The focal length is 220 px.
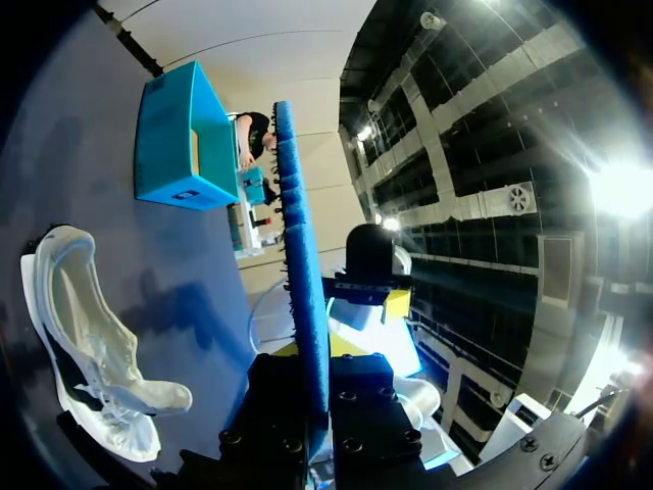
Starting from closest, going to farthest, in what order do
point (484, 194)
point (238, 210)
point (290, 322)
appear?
point (238, 210), point (290, 322), point (484, 194)

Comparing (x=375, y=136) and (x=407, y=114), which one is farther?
(x=375, y=136)

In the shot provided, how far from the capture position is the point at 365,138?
5.722 metres

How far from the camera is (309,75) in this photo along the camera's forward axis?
5.734 ft

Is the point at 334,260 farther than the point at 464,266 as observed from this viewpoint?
No

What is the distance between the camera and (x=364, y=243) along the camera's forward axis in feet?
0.947

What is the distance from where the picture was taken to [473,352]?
3.683 m

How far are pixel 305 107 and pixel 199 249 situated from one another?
2.352 m

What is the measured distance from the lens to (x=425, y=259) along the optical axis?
5.139 metres

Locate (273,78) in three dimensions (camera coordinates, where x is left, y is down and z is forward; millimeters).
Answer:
(520, -1781, 1664)

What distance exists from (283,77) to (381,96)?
3.895 metres

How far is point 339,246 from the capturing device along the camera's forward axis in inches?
93.53

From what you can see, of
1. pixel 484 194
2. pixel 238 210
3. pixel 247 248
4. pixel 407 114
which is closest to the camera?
pixel 247 248

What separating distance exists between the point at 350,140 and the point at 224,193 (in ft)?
21.643

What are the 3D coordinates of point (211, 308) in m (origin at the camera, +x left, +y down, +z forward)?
(0.343, 0.178, 0.578)

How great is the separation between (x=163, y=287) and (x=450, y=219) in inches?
186.81

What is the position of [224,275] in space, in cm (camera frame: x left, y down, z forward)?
(38.2, 9.6, 76.8)

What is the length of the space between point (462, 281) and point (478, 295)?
0.616m

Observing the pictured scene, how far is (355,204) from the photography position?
8.247ft

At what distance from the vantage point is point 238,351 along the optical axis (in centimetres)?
69.0

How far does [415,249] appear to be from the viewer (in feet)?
17.556

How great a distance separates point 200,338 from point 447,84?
4721 millimetres
